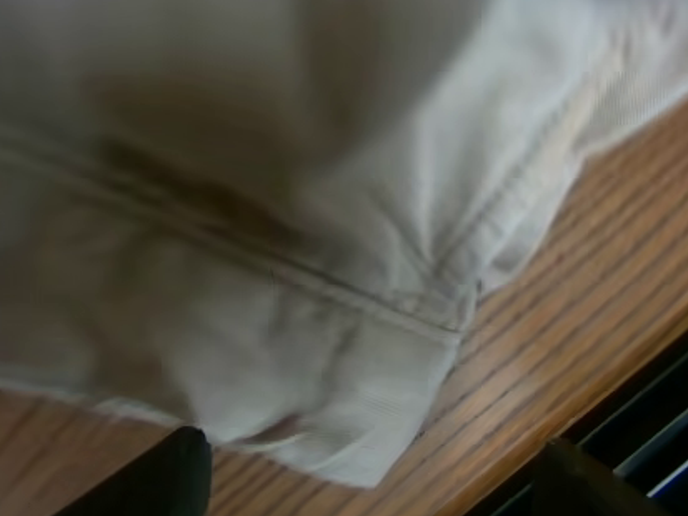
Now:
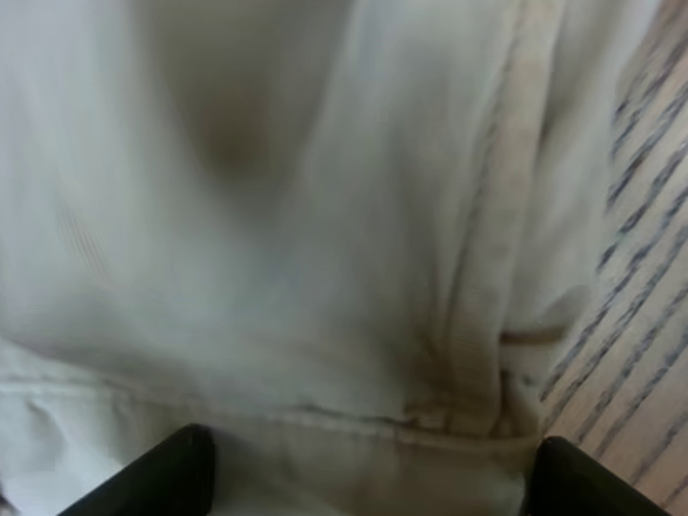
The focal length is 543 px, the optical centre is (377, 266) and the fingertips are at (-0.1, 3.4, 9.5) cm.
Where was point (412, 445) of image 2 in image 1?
[386, 321]
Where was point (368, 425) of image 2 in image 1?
[360, 298]
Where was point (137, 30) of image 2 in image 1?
out of view
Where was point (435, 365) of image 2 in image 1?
[431, 265]
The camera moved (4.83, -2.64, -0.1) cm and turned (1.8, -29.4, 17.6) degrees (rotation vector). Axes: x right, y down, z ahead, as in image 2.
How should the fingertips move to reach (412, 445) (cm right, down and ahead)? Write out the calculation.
In image 1: (386, 321)
Lens distortion: small
Corrected for the turn = (386, 321) rotated by (-1.8, 29.4, -17.6) degrees = (714, 294)
Disparity in x = 714 - 412 = 302 px
Pixels from centre = 714 - 377 = 337 px
Depth = (focal length · move right - pixels from centre · move ahead) / disparity = (543 · 4.83 - 337 · (-0.1)) / 302 = (2622.69 - (-33.7)) / 302 = 2656.39 / 302 = 8.8 cm
Right of the camera = (x - centre x) · depth / focal length = (412 - 377) · 8.8 / 543 = 0.6 cm
Down from the camera = (y - centre y) · depth / focal length = (445 - 266) · 8.8 / 543 = 2.9 cm
From the fingertips = (right, down, depth) - fingertips = (0.6, 2.9, 8.8) - (-0.1, 3.4, 9.5) = (0.7, -0.5, -0.7) cm
Would closing now pinch that exact spot? yes
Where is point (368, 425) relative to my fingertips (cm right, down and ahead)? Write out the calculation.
In image 1: (360, 298)
Lens distortion: small
Corrected for the turn = (360, 298) rotated by (-1.8, 29.4, -17.6) degrees = (672, 277)
Disparity in x = 672 - 368 = 304 px
Pixels from centre = 672 - 377 = 295 px
Depth = (focal length · move right - pixels from centre · move ahead) / disparity = (543 · 4.83 - 295 · (-0.1)) / 304 = (2622.69 - (-29.5)) / 304 = 2652.19 / 304 = 8.7 cm
Right of the camera = (x - centre x) · depth / focal length = (368 - 377) · 8.7 / 543 = -0.1 cm
Down from the camera = (y - centre y) · depth / focal length = (425 - 266) · 8.7 / 543 = 2.5 cm
From the fingertips = (right, down, depth) - fingertips = (-0.1, 2.5, 8.7) - (-0.1, 3.4, 9.5) = (0.0, -0.9, -0.8) cm
Would closing now pinch that exact spot? maybe
